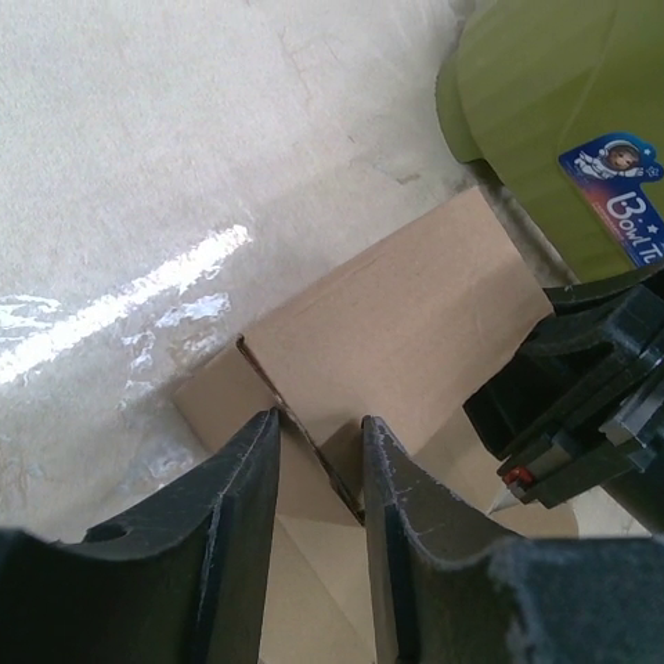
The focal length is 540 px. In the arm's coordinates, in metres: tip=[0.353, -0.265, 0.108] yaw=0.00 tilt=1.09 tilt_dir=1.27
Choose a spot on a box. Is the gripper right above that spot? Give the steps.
Box: pixel (399, 335)
Going straight down, the gripper lands at: (320, 425)
Offset right in the picture ≈ 0.023 m
Offset up in the picture ≈ 0.027 m
Picture right, in the arm's axes = (cos(yaw), sin(yaw)) = (cos(0.00), sin(0.00)) = (1.000, 0.000)
Picture up, in the arm's axes = (-sin(yaw), cos(yaw)) = (0.000, 1.000)
Move = offset right × picture right + offset up × picture up = 0.023 × (1.000, 0.000) + 0.027 × (0.000, 1.000) = (0.023, 0.027) m
Target = tip + move = (0.353, -0.265) + (0.023, 0.027) = (0.376, -0.238) m
Length of the move = √(0.023² + 0.027²) = 0.035 m
Lined up (within 0.02 m)? 0.035 ≥ 0.02, so no
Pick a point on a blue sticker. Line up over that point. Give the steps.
Blue sticker: pixel (610, 166)
Going straight down, the gripper lands at: (320, 425)
Offset right in the picture ≈ 0.168 m
Offset up in the picture ≈ 0.128 m
Picture right, in the arm's axes = (cos(yaw), sin(yaw)) = (cos(0.00), sin(0.00)) = (1.000, 0.000)
Picture up, in the arm's axes = (-sin(yaw), cos(yaw)) = (0.000, 1.000)
Move = offset right × picture right + offset up × picture up = 0.168 × (1.000, 0.000) + 0.128 × (0.000, 1.000) = (0.168, 0.128) m
Target = tip + move = (0.353, -0.265) + (0.168, 0.128) = (0.521, -0.137) m
Length of the move = √(0.168² + 0.128²) = 0.211 m
Lined up before the move (within 0.02 m)? 0.211 ≥ 0.02, so no
